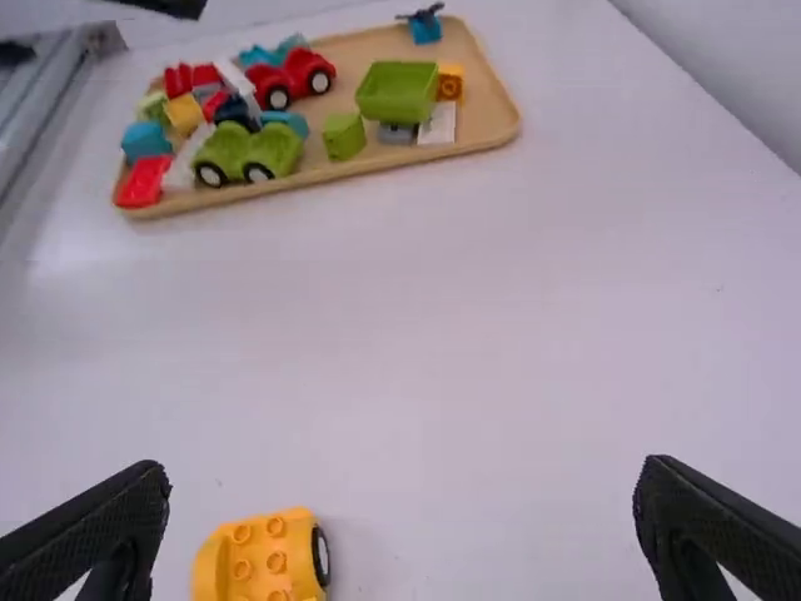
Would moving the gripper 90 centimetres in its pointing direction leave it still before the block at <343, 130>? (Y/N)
N.
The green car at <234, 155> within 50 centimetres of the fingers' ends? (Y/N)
Y.
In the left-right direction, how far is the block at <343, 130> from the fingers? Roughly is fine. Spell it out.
Left: five centimetres.
